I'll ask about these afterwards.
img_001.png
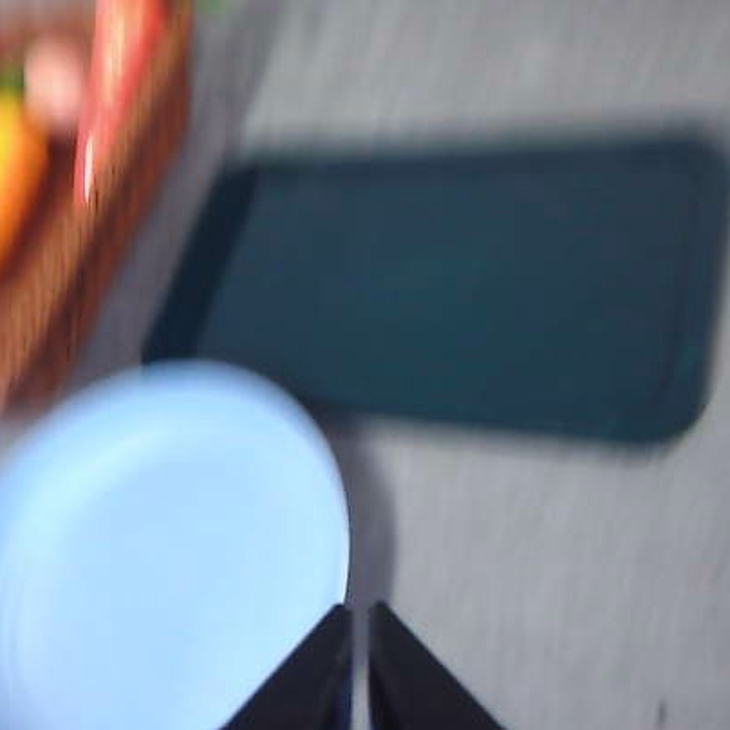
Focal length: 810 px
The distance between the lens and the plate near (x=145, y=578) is 36cm.
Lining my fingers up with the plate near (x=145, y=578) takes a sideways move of 9cm to the left.
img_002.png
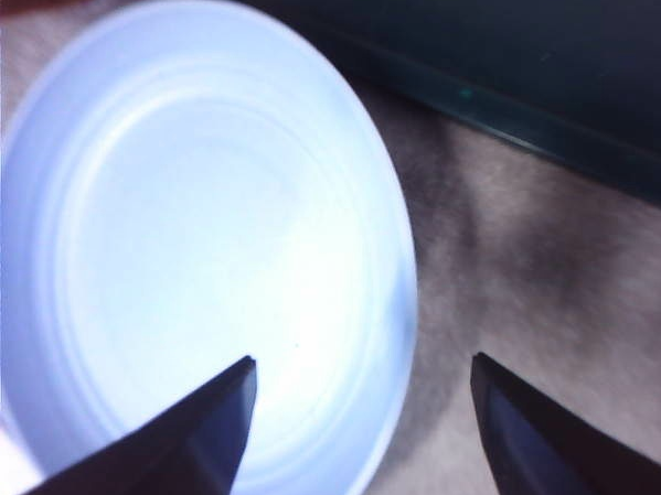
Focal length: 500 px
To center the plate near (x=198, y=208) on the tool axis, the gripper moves 6cm to the left and 2cm up.
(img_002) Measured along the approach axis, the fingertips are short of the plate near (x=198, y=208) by 8cm.
